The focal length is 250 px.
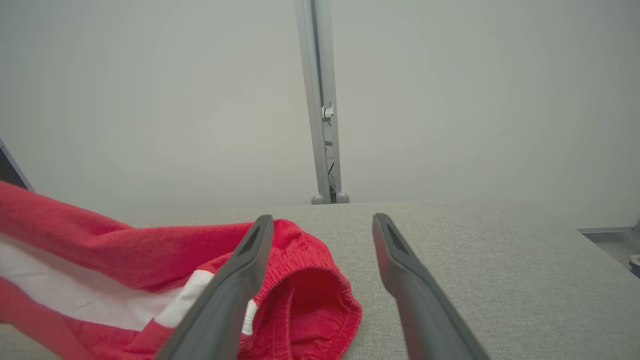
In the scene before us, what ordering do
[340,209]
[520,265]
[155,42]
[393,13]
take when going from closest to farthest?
[520,265], [340,209], [393,13], [155,42]

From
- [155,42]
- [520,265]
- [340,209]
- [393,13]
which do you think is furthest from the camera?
[155,42]

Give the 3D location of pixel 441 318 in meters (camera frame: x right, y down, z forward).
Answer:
(0.030, 0.029, 0.061)

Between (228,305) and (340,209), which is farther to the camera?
(340,209)

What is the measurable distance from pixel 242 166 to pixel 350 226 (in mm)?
466

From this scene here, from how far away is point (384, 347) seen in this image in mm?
208

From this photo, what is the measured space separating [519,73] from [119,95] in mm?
1005

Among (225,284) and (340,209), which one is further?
(340,209)

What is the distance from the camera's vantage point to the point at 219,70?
0.608m

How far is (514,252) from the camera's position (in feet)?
0.969

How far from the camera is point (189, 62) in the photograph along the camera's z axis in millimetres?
602

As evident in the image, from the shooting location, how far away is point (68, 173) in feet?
2.503

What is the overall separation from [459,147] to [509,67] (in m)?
0.207

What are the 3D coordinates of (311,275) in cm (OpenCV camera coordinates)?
(-0.7, 6.4, 21.0)

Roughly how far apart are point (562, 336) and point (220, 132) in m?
0.746

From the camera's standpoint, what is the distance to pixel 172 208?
2.641 ft

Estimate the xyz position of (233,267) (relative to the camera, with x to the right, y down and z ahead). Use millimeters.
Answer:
(-27, 21, 76)

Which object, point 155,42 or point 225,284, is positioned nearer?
point 225,284

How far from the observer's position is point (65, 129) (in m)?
0.693

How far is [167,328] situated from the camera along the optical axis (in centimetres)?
15.4

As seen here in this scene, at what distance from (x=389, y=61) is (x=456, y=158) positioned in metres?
0.315

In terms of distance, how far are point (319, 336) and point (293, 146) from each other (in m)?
0.555

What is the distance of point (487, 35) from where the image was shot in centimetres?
52.9
